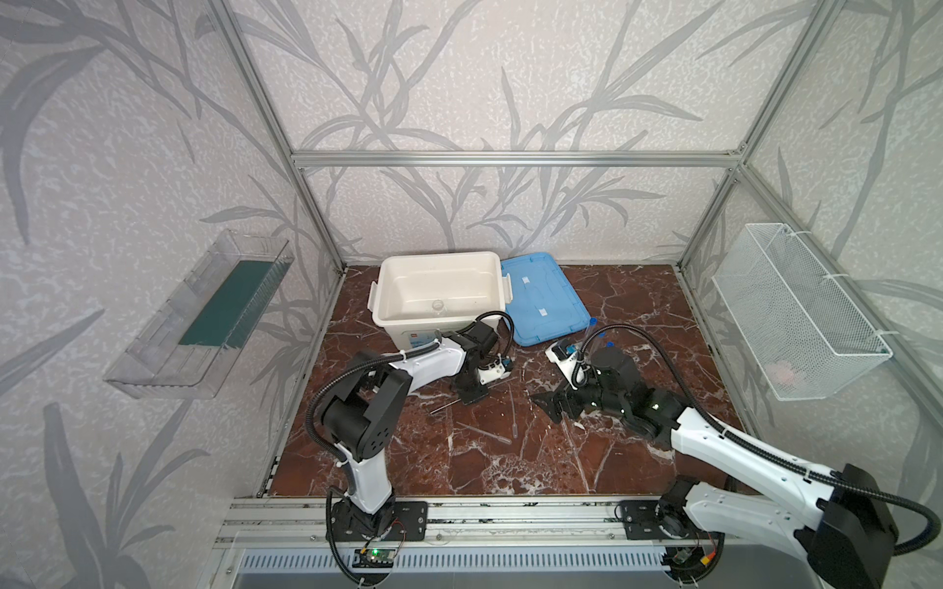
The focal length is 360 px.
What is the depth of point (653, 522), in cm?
74.7
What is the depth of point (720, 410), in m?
0.910
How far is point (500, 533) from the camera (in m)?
0.741
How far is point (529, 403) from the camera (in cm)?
92.4
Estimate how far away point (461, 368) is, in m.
0.692
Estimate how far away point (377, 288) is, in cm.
95.7
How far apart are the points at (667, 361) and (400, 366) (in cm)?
43.9
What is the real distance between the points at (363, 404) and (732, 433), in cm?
51.7
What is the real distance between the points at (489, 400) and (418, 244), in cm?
58.6
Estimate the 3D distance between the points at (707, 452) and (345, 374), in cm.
51.7
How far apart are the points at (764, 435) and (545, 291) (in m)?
0.685
